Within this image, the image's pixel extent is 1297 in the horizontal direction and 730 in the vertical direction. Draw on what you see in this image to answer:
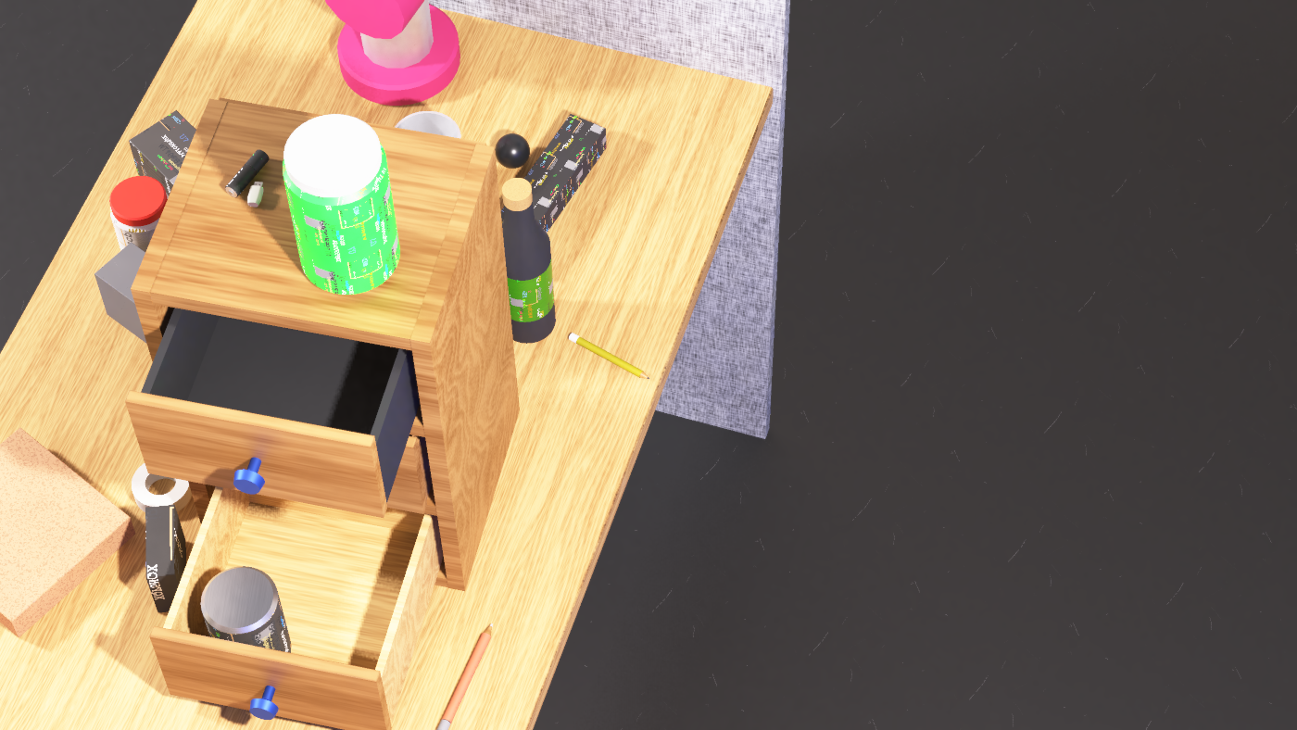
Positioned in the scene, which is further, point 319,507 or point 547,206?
point 547,206

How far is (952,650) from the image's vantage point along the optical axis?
11.319 ft

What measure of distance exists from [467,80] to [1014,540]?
1.039 metres

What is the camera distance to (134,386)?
279.9cm

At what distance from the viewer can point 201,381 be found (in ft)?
7.991

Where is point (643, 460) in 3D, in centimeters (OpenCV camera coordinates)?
(-0.7, 13.3, 362.2)

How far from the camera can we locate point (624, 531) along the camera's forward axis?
3.559 m

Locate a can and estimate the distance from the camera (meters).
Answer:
(245,609), 2.496 meters

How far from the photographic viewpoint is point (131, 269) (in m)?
2.792

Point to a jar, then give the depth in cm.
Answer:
(341, 204), 220.6 cm

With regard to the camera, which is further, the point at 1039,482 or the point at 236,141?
the point at 1039,482

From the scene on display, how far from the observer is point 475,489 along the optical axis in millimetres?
2613

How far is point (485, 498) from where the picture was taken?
267.6 centimetres

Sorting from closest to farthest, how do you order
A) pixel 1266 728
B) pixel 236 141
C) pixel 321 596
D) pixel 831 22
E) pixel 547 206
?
pixel 236 141
pixel 321 596
pixel 547 206
pixel 1266 728
pixel 831 22

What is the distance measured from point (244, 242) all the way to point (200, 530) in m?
0.351

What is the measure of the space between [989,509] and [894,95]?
29.15 inches

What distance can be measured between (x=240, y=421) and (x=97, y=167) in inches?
69.24

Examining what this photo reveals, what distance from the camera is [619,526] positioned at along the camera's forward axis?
3.563 meters

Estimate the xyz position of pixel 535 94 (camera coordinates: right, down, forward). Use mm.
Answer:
(-130, -312, 3021)
